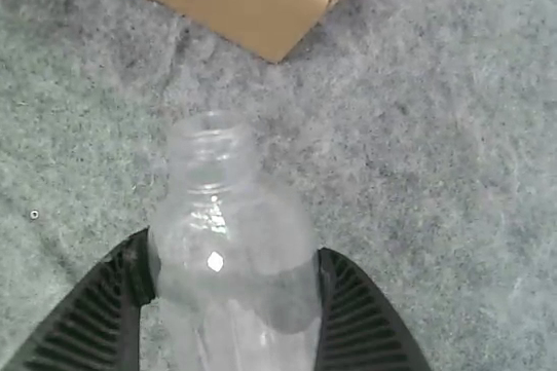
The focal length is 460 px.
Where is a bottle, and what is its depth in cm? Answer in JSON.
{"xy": [233, 249], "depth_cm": 12.5}
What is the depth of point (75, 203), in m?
0.163
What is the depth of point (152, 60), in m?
0.173
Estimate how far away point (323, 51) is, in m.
0.186
